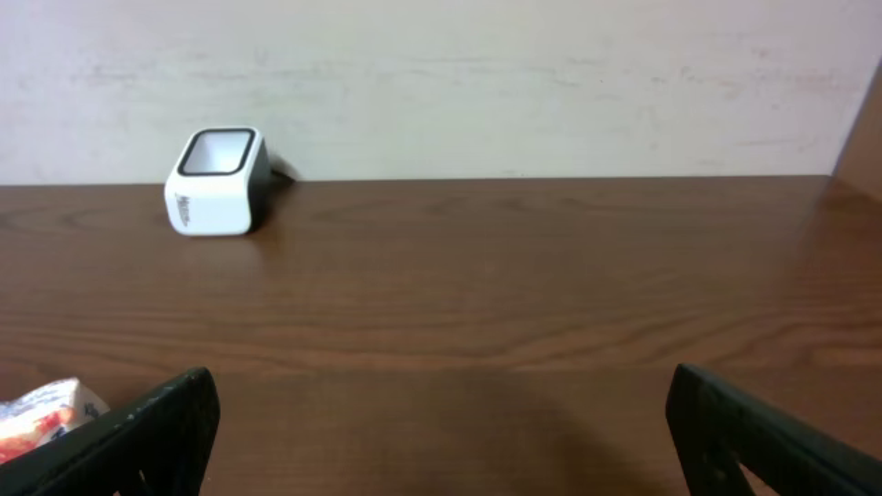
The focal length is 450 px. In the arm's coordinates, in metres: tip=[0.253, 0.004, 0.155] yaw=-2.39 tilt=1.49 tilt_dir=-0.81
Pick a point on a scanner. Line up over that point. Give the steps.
Scanner: pixel (215, 182)
Where the gripper would land: below the image
Offset right in the image ≈ -0.234 m
Offset up in the image ≈ 0.361 m
Image right, in the arm's axes = (cos(yaw), sin(yaw)) = (cos(-2.39), sin(-2.39)) = (-0.731, -0.683)
Image up, in the arm's axes = (-sin(yaw), cos(yaw)) = (0.683, -0.731)
Move = offset right × image right + offset up × image up = -0.234 × (-0.731, -0.683) + 0.361 × (0.683, -0.731) = (0.418, -0.104) m
New position = tip + move = (0.253, 0.004) + (0.418, -0.104) = (0.671, -0.100) m
Length of the move = √(0.418² + (-0.104)²) = 0.431 m
Lined up to begin with (within 0.02 m)? 0.431 ≥ 0.02, so no
